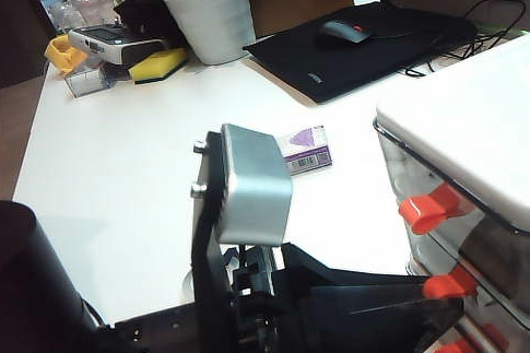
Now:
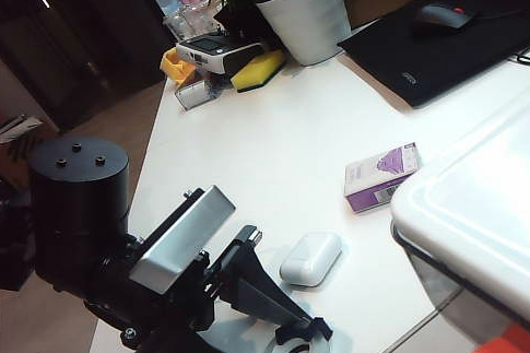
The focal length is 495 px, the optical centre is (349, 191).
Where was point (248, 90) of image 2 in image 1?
[147, 82]
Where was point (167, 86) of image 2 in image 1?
[50, 76]
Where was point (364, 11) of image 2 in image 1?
[268, 23]
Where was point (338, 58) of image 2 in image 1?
[242, 61]
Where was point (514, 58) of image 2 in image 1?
[402, 71]
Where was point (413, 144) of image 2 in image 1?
[322, 126]
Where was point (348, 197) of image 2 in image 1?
hidden
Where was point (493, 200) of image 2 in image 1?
[412, 101]
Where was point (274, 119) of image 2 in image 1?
[179, 108]
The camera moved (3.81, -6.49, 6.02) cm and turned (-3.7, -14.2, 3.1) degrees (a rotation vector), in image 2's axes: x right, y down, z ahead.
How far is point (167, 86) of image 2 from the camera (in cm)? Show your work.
In image 1: (50, 76)
Lens distortion: small
With the camera's turn undone = (50, 76) rotated by (3.7, 14.2, -3.1) degrees = (189, 68)
Disparity in x = 189 - 167 = 22 px
Pixels from centre = 189 - 349 = -160 px
Depth = (focal length * move right - pixels from centre * move ahead) / disparity = (495 * 3.81 - (-160) * 6.02) / 22 = (1885.95 - (-963.2)) / 22 = 2849.15 / 22 = 129.5 cm
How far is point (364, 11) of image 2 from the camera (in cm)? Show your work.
In image 1: (268, 23)
Lens distortion: small
With the camera's turn undone = (268, 23) rotated by (3.7, 14.2, -3.1) degrees = (381, -10)
Disparity in y = -10 - 11 = -21 px
Pixels from centre = -10 - 191 = -201 px
Depth = (focal length * move down - pixels from centre * move ahead) / disparity = (495 * (-6.49) - (-201) * 6.02) / (-21) = (-3212.55 - (-1210.02)) / (-21) = -2002.53 / (-21) = 95.4 cm
